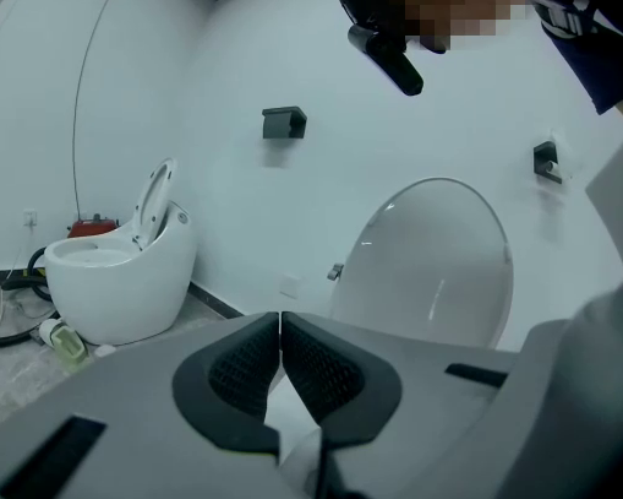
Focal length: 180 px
**Has the raised lid at pixel column 429, row 261 got more than 0.18 meters of space between it and the camera?**
Yes

**Looking at this photo, what's the depth of pixel column 187, row 296 (m)?**
1.087 meters

**Tell me how far into the scene pixel column 410, row 103 sits, measured from the camera. (in m)**
0.592 meters

**Could you work out the distance between the raised lid at pixel column 429, row 261 and pixel column 399, row 93 (m)?**
0.697 meters

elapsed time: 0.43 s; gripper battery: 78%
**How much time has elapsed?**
0.43 s

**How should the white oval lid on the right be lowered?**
Slowly, without letting it slam

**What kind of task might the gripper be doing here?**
Probably a bathroom task, perhaps toilet cleaning

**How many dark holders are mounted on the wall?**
Two

